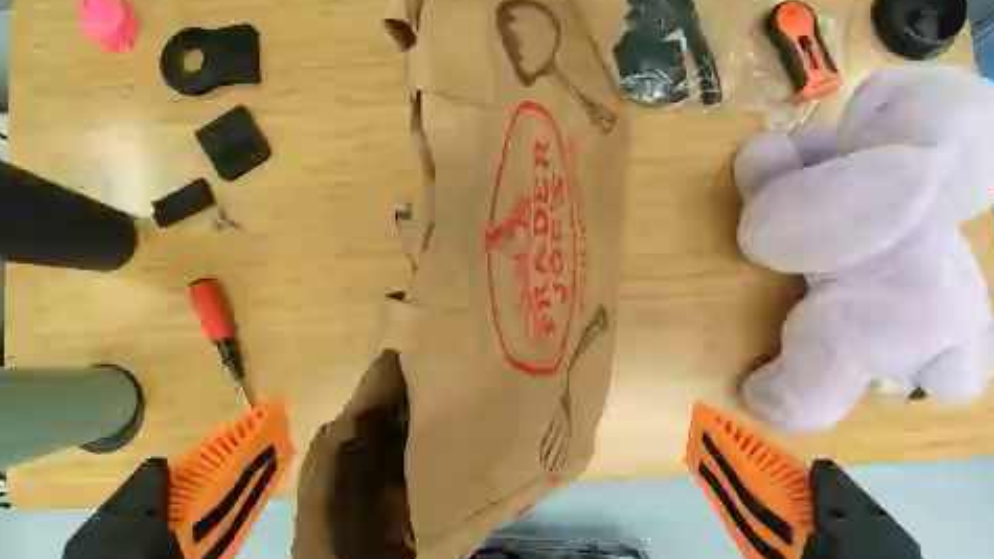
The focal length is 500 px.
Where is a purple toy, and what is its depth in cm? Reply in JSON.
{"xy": [898, 233], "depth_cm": 35.6}
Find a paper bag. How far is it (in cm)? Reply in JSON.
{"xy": [501, 266], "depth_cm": 28.9}
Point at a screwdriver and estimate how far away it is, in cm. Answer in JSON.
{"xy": [222, 333], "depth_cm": 51.0}
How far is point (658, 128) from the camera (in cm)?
52.5
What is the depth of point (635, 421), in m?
0.505
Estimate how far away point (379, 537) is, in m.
0.270
